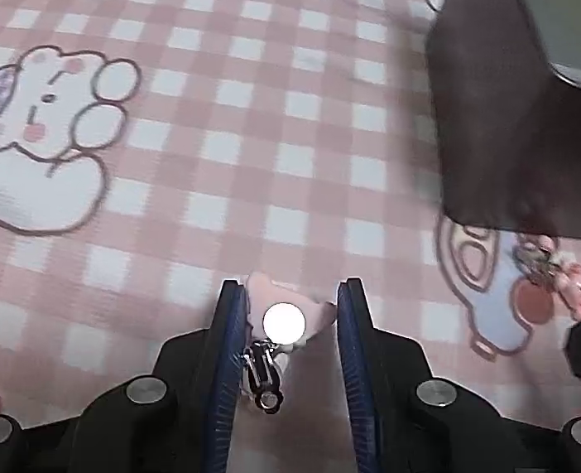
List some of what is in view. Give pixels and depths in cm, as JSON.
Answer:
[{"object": "pink clip charm", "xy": [290, 321], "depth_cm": 13.3}, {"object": "round table", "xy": [161, 127], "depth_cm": 16.5}]

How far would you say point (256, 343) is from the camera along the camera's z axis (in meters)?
0.13

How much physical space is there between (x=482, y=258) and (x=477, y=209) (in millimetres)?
17

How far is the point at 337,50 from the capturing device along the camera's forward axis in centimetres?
19.2

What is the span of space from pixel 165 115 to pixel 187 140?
1.3cm

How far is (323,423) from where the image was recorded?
129 millimetres

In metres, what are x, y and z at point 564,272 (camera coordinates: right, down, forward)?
(0.091, 0.015, 0.155)

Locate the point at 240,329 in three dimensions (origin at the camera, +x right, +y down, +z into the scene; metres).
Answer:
(-0.011, 0.021, 0.114)

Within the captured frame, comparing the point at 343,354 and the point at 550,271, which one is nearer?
the point at 343,354

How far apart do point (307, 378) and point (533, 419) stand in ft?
0.23

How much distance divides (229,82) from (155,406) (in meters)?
0.13

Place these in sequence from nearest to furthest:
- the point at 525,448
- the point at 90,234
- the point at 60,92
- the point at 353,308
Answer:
1. the point at 525,448
2. the point at 353,308
3. the point at 90,234
4. the point at 60,92

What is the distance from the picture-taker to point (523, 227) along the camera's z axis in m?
0.16

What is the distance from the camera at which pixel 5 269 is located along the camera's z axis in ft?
0.44

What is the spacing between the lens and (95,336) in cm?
13.1

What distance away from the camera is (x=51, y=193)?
0.484ft

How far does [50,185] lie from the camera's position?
0.486 feet

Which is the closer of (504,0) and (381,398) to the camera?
(381,398)
